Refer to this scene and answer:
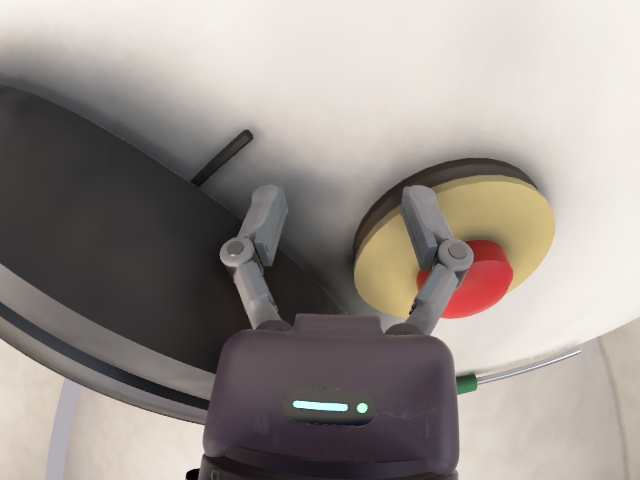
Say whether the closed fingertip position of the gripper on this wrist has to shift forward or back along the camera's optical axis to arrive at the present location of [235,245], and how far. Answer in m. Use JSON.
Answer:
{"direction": "back", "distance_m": 0.022}

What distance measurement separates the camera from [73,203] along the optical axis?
7.4 cm

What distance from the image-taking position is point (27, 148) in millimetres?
64

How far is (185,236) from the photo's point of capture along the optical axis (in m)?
0.11

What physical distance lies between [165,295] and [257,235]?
0.137 feet

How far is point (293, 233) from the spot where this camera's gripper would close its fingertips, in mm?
56

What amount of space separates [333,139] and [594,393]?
9.384 feet

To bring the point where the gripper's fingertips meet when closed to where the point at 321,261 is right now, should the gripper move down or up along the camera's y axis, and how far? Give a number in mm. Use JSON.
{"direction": "down", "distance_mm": 29}

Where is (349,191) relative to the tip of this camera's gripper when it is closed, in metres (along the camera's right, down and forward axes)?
(0.004, -0.010, 0.023)

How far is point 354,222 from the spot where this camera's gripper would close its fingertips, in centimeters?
4.0

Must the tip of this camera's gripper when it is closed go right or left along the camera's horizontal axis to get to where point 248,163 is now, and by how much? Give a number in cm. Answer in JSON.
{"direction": "left", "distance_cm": 4.6}

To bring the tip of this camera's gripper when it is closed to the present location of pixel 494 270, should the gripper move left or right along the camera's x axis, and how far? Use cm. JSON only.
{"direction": "right", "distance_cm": 7.9}

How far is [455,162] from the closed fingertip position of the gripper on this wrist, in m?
0.06

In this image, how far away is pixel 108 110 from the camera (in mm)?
101

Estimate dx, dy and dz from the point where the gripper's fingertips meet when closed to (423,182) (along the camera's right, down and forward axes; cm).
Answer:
(3.9, -1.3, 0.7)

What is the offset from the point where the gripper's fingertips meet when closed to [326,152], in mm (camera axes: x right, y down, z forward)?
(-8, -25, 6)

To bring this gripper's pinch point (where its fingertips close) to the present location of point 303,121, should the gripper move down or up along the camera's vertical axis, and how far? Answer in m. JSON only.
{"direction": "up", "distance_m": 0.036}

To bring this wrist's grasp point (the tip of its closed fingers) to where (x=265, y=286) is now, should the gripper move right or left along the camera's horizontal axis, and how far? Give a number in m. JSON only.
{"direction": "left", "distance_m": 0.029}

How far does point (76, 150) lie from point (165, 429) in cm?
290.2

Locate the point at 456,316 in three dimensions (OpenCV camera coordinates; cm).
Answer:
(8.6, 4.8, 15.6)
